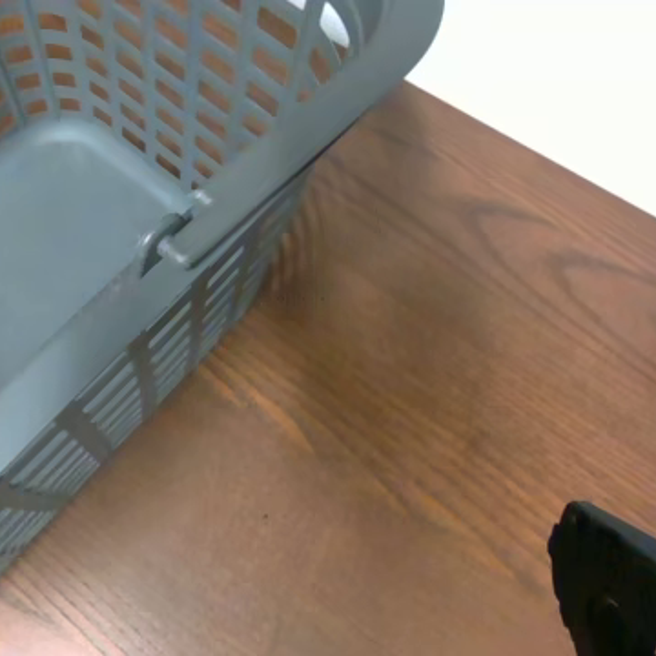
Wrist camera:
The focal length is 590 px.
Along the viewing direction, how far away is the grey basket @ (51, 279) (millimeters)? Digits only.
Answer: 430
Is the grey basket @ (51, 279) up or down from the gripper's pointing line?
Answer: down
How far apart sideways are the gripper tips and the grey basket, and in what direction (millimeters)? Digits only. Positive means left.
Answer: 153
